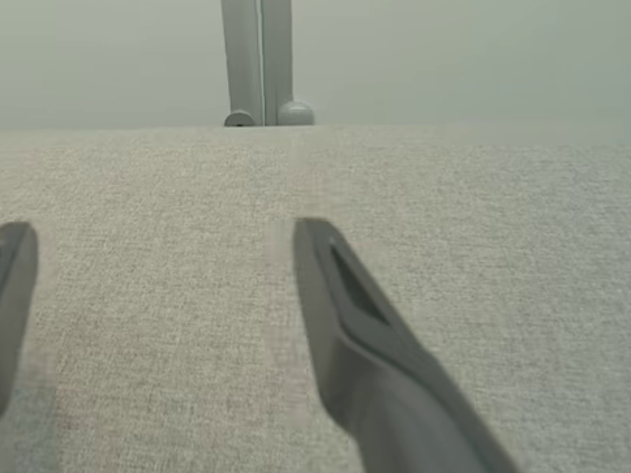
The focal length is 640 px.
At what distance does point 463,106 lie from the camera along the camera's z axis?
0.666 metres

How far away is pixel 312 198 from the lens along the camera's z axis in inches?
12.80

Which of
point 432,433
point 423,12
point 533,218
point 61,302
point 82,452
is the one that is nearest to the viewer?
point 432,433

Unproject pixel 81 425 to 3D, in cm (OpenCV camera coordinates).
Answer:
(-7.9, 6.6, 21.2)

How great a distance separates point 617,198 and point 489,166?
0.182 feet

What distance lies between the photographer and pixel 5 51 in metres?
0.627

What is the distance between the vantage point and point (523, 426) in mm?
226

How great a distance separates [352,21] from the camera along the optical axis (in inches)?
24.55

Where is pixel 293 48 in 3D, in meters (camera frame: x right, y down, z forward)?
(-0.021, -0.186, 0.642)

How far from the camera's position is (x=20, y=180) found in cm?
33.9

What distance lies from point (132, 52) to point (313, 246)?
23.34 inches

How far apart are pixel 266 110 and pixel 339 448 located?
0.519 m

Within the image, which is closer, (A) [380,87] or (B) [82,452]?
(B) [82,452]

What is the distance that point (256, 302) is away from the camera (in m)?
0.261

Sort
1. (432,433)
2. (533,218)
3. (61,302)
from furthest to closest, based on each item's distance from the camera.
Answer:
(533,218) → (61,302) → (432,433)

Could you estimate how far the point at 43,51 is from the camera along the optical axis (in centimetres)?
62.9

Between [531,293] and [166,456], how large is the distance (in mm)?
152

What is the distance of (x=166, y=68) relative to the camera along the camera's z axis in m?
0.645

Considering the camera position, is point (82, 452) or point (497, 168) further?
point (497, 168)

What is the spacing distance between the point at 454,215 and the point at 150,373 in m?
0.158

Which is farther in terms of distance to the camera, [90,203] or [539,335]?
[90,203]

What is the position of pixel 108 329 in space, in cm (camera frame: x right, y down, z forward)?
(-8.1, 3.8, 24.7)

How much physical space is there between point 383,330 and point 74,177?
29.1 centimetres
